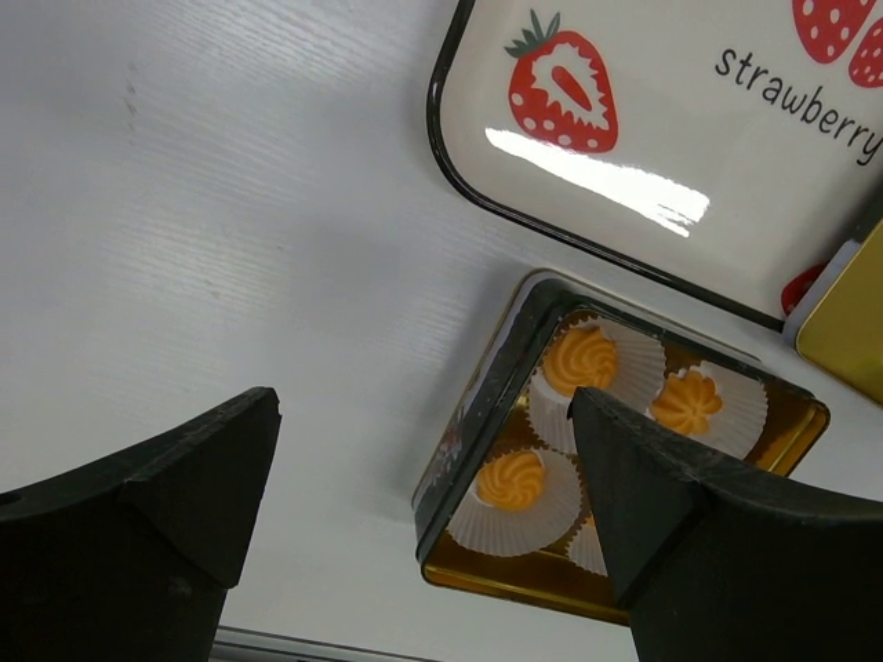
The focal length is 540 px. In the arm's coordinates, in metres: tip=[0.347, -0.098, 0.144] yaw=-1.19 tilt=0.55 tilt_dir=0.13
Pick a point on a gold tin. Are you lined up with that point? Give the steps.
Gold tin: pixel (489, 424)
Going straight down, the gripper lands at: (393, 281)
Error right in the image ≈ 0.040 m
Error up in the image ≈ -0.060 m
Image right, in the arm's axes = (cos(yaw), sin(yaw)) = (cos(-1.19), sin(-1.19)) = (0.372, -0.928)
Image up, in the arm's axes = (-sin(yaw), cos(yaw)) = (0.928, 0.372)
Move = error right * image right + error up * image up = 0.040 * (0.372, -0.928) + (-0.060) * (0.928, 0.372) = (-0.041, -0.059) m
New position = tip + move = (0.347, -0.098) + (-0.041, -0.059) = (0.306, -0.157) m
Length of the move = sqrt((-0.041)^2 + (-0.059)^2) = 0.072 m
Lined up (within 0.02 m)? 0.072 >= 0.02, so no
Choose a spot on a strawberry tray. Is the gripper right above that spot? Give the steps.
Strawberry tray: pixel (694, 141)
Going straight down, the gripper lands at: (393, 281)
Error right in the image ≈ 0.149 m
Error up in the image ≈ 0.065 m
Image right, in the arm's axes = (cos(yaw), sin(yaw)) = (cos(-1.19), sin(-1.19)) = (0.372, -0.928)
Image up, in the arm's axes = (-sin(yaw), cos(yaw)) = (0.928, 0.372)
Move = error right * image right + error up * image up = 0.149 * (0.372, -0.928) + 0.065 * (0.928, 0.372) = (0.116, -0.114) m
New position = tip + move = (0.347, -0.098) + (0.116, -0.114) = (0.463, -0.212) m
Length of the move = sqrt(0.116^2 + (-0.114)^2) = 0.163 m
Lined up (within 0.02 m)? 0.163 >= 0.02, so no
